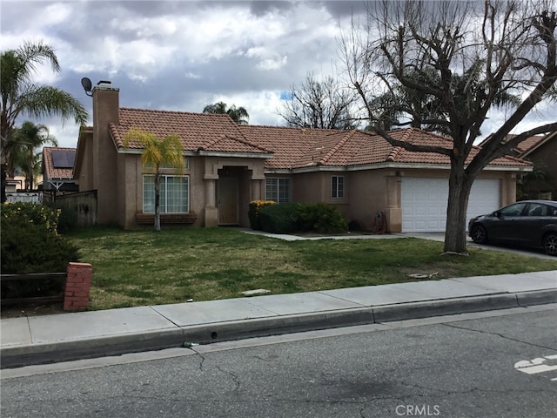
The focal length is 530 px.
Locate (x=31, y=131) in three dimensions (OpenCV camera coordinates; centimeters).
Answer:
(-2207, -689, 4759)

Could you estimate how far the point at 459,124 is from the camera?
13617mm

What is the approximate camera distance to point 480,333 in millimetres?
7469

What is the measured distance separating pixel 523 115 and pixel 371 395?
10394mm

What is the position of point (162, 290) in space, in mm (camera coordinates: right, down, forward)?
(-2093, 1466, 9586)

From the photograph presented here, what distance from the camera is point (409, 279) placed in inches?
440

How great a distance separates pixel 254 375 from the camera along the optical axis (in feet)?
18.6

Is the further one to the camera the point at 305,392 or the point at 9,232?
the point at 9,232

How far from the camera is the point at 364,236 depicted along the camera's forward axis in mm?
19703

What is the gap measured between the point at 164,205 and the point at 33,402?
17001 millimetres

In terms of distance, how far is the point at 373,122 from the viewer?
13.7m

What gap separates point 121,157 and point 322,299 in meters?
15.2

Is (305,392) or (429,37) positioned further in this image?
(429,37)

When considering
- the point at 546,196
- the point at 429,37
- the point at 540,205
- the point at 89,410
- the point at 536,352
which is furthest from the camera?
the point at 546,196

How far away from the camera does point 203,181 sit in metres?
22.2

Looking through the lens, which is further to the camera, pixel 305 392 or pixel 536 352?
pixel 536 352

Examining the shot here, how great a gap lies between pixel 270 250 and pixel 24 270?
25.8 feet

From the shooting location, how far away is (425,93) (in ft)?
46.4

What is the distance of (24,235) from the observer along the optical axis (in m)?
8.43

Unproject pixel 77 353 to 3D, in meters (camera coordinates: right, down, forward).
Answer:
(-2.41, 1.74, 6.40)

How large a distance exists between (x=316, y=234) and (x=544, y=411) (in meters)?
15.3

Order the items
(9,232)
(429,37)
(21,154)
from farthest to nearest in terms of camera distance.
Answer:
1. (21,154)
2. (429,37)
3. (9,232)

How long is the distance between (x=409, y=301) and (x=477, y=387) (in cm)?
373
